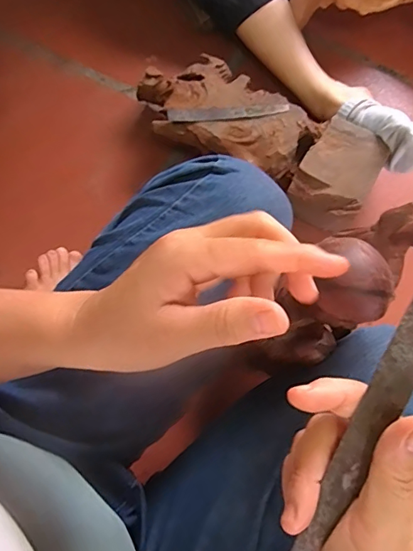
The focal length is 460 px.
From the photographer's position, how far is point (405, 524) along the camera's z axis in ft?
0.649

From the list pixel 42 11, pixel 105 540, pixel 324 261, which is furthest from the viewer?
pixel 42 11

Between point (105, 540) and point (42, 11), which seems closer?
point (105, 540)

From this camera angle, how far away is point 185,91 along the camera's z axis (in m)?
0.668

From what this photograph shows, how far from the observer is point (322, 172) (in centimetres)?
62.0

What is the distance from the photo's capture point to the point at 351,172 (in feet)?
2.034

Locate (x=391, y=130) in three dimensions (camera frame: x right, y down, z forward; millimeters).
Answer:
(254, -199, 606)

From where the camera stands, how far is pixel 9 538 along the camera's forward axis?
10.07 inches

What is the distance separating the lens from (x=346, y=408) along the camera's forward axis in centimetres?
21.5

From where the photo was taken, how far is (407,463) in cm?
19.6

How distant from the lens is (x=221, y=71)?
0.678 metres

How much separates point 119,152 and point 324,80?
1.115 feet

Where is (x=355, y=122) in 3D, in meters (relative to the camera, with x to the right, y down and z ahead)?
(0.216, -0.222, 0.641)

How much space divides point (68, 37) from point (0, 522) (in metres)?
0.777

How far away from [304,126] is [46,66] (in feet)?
1.444

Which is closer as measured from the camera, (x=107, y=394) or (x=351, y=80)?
(x=107, y=394)

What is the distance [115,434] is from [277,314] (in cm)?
24.0

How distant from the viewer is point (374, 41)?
79.3cm

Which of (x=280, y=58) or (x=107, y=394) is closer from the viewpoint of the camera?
(x=107, y=394)

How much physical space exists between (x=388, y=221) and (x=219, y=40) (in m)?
0.597

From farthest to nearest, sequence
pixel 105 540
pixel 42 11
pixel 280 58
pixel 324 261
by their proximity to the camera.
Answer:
pixel 42 11
pixel 280 58
pixel 105 540
pixel 324 261

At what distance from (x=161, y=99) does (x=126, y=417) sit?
0.484 meters

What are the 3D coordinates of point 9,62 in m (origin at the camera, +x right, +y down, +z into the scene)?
(-0.323, -0.355, 0.763)
